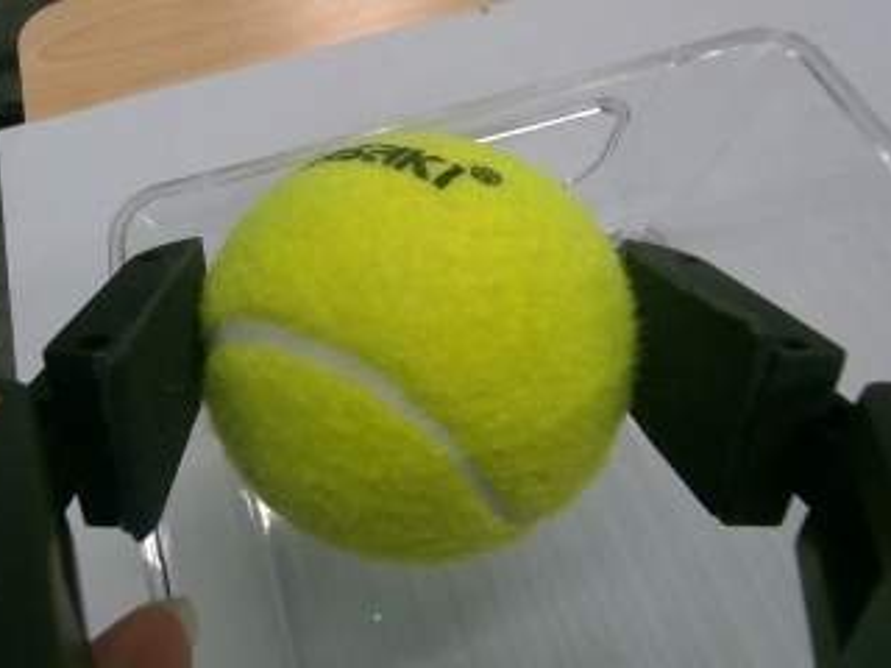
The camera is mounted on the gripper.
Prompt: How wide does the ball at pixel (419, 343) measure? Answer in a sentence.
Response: My estimate is 66 mm.

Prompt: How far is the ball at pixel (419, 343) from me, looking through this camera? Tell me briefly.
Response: Roughly 76 mm.

